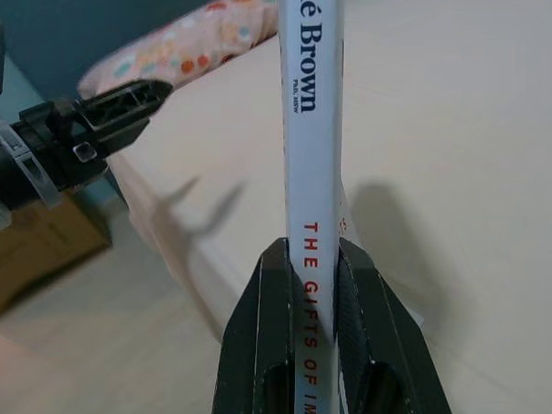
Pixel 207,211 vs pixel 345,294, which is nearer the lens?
pixel 345,294
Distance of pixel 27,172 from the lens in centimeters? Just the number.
22.5
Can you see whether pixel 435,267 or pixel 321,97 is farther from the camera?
pixel 435,267
